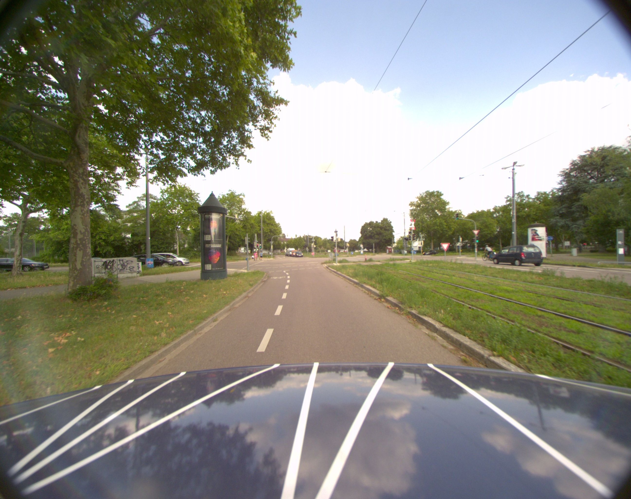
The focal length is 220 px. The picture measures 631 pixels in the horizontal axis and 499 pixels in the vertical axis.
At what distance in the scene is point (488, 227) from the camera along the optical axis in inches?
2839

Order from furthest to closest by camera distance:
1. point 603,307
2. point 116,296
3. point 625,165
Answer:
point 625,165 > point 116,296 > point 603,307

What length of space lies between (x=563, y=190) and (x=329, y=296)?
5643cm

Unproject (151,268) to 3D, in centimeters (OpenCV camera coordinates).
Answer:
(-1532, 152, 2054)

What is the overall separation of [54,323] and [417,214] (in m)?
69.0

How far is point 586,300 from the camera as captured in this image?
6.57m

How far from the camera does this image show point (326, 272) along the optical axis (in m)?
15.8

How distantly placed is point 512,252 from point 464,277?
11162 mm

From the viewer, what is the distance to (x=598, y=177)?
120 feet

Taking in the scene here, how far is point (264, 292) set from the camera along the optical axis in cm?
959

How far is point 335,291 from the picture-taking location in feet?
28.5

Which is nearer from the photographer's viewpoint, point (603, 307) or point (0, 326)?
point (0, 326)

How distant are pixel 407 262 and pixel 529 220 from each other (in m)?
41.4

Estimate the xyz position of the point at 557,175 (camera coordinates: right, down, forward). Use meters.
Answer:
(45.61, -14.37, 41.95)

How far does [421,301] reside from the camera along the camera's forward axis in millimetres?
6291

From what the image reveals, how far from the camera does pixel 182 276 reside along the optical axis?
16814mm

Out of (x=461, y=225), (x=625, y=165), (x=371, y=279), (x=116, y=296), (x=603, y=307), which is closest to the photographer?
(x=603, y=307)

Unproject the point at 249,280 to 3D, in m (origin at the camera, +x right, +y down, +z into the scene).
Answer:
(-3.70, 1.57, 12.23)

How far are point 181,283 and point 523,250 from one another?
2448 cm

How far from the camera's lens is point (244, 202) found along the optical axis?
4845cm

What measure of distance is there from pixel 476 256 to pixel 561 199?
2374 centimetres

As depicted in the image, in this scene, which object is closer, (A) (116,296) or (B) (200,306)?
(B) (200,306)

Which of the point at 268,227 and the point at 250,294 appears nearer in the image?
the point at 250,294
